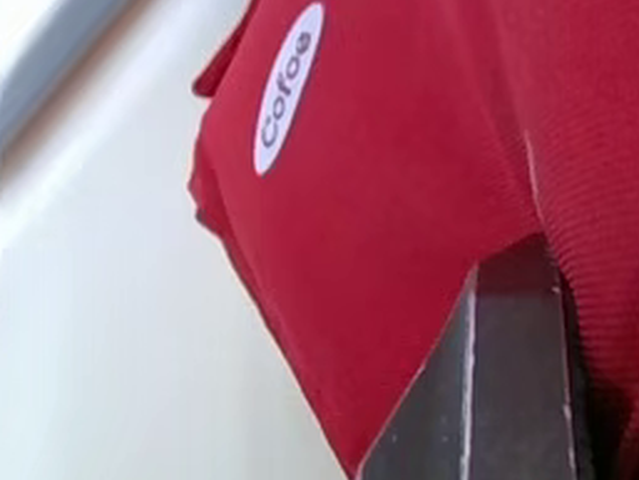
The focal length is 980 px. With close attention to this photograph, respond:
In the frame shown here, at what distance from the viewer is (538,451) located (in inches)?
2.33

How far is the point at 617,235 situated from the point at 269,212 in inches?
4.37

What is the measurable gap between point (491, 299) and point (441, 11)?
67mm

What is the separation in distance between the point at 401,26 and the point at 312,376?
60 mm

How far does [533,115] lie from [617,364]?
33 mm

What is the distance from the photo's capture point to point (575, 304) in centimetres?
7.2

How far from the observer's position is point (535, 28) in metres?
0.096

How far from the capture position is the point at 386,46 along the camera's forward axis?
14.6 centimetres

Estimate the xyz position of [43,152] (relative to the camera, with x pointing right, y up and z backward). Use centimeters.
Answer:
(-13.0, 4.2, -48.8)

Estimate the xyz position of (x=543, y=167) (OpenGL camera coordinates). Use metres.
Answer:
(0.020, 0.007, -0.087)

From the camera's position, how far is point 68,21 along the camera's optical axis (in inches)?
21.65

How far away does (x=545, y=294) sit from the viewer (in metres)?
0.073

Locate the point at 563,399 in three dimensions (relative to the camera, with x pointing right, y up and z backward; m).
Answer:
(0.016, -0.010, -0.062)

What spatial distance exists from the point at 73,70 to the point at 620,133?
460mm

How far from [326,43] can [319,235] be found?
33 mm

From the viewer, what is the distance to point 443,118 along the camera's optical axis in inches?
5.04

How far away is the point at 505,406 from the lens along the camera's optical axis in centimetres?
6.2

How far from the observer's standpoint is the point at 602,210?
2.86 inches
